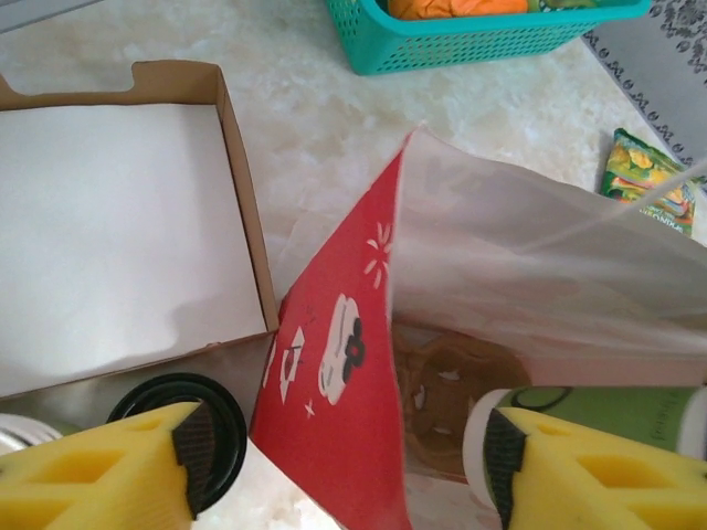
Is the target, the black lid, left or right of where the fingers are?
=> left
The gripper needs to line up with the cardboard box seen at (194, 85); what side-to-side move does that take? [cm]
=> left 12.2
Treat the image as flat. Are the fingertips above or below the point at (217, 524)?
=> above
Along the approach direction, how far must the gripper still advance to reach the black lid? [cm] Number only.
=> 15.1
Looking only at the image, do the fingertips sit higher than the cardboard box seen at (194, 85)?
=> no
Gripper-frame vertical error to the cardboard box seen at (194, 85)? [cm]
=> up 5.2
